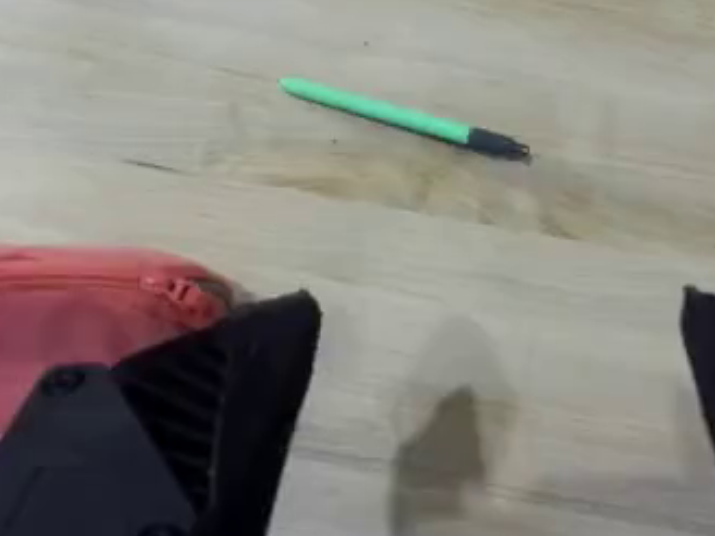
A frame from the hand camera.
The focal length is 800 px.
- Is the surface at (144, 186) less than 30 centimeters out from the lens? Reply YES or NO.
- NO
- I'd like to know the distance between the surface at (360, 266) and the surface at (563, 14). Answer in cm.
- About 19.2 centimeters
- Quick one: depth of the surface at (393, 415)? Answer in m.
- About 0.401 meters
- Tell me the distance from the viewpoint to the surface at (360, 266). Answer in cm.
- About 42.7 centimeters
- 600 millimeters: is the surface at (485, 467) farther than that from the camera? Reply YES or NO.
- NO
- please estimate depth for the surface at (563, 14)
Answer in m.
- About 0.454 meters
